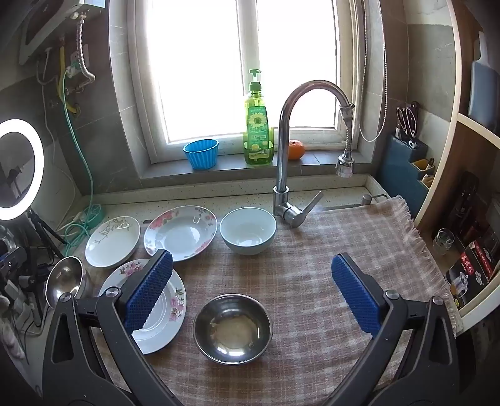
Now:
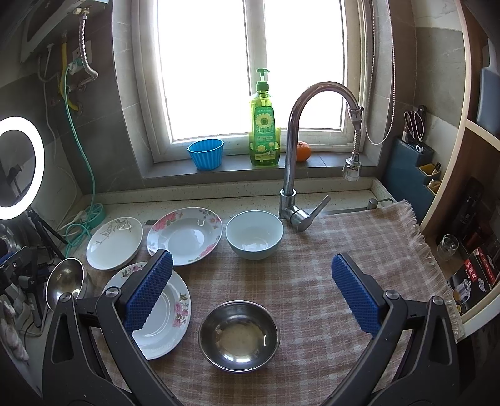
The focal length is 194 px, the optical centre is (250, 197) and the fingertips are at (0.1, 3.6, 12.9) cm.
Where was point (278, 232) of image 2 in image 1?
[271, 228]
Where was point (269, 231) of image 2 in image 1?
[263, 227]
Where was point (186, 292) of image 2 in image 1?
[182, 287]
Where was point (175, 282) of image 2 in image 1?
[171, 277]
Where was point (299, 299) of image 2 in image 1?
[293, 293]
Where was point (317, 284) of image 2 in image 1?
[310, 279]
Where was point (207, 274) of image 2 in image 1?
[203, 270]
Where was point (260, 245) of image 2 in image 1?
[254, 240]
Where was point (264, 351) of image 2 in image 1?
[258, 344]
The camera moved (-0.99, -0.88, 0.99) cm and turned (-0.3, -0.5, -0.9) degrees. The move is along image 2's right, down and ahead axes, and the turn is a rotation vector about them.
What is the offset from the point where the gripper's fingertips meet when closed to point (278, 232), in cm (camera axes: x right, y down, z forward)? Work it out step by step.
In image 1: (271, 228)
Lens distortion: small
Without the rotation = (271, 228) rotated by (0.3, 0.5, 0.9) degrees = (272, 227)
Disparity in x = 272 - 278 = -6 px, too small to triangulate
Estimated depth: about 36.5 cm
Right of the camera: about 5.3 cm
Down from the camera: about 6.8 cm
From the fingertips = (right, down, depth) - fingertips = (5.3, 6.8, 36.5) - (0.1, 3.6, 12.9) = (5.2, 3.2, 23.6) cm
Between the fingers? no
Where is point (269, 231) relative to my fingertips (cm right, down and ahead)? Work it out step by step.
In image 1: (263, 227)
Lens distortion: small
Without the rotation = (263, 227) rotated by (0.3, 0.5, 0.9) degrees = (264, 226)
Disparity in x = 264 - 269 = -5 px, too small to triangulate
Estimated depth: about 38.5 cm
Right of the camera: about 3.7 cm
Down from the camera: about 6.9 cm
From the fingertips = (right, down, depth) - fingertips = (3.7, 6.9, 38.5) - (0.1, 3.6, 12.9) = (3.6, 3.3, 25.6) cm
Between the fingers? no
